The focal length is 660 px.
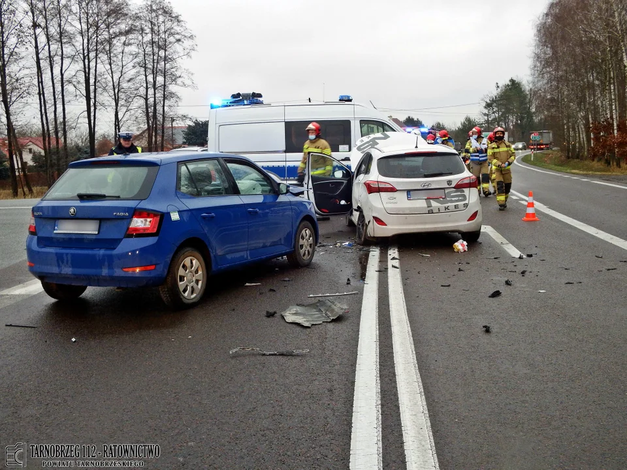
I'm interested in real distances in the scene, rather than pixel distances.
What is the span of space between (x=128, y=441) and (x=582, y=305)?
4525 millimetres

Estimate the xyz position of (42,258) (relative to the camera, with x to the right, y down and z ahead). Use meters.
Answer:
(-2.64, 0.23, 6.41)

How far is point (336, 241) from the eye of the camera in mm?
11492

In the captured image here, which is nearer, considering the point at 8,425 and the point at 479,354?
the point at 8,425

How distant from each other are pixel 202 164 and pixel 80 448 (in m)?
4.21

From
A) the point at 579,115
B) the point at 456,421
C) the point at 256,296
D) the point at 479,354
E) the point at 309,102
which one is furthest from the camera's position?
the point at 579,115

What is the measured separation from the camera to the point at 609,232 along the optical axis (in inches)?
438

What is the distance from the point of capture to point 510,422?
11.9ft

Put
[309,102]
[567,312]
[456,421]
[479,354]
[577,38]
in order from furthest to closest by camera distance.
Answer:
1. [577,38]
2. [309,102]
3. [567,312]
4. [479,354]
5. [456,421]

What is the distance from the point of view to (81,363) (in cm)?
488

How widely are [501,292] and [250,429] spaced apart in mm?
4119

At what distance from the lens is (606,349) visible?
4859 mm

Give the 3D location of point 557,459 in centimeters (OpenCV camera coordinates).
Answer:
(118, 109, 318)

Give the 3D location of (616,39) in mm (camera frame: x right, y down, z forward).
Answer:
(16468, -10641, 35875)

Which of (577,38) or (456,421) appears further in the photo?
(577,38)

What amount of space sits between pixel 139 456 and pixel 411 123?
205 ft

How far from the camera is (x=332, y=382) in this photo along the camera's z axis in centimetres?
433

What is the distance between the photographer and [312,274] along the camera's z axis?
8414 millimetres

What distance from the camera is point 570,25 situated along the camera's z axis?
4622cm

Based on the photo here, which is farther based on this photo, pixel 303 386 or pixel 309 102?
pixel 309 102

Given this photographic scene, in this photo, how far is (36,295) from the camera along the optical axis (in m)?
7.55

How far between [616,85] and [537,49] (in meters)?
17.7

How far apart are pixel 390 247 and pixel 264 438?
7436mm
